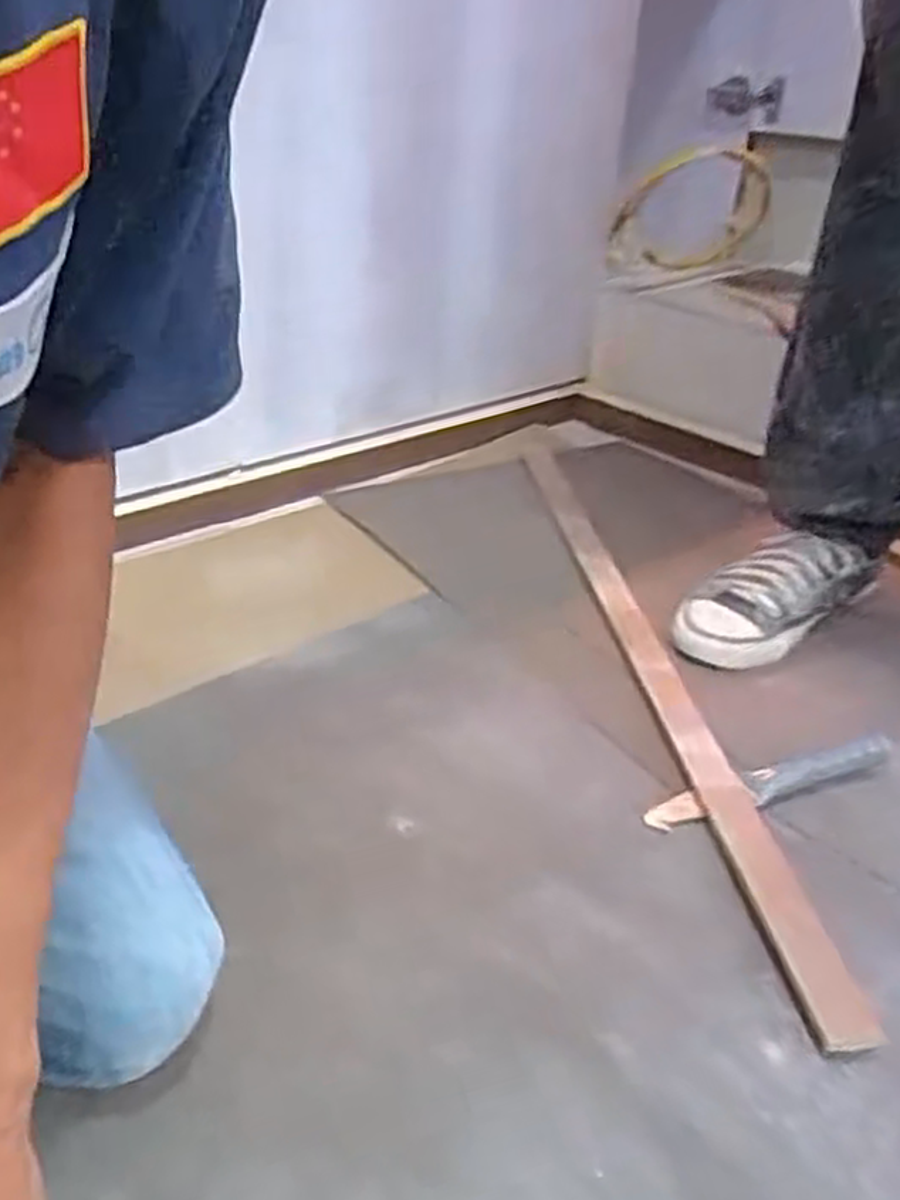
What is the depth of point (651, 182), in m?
1.58
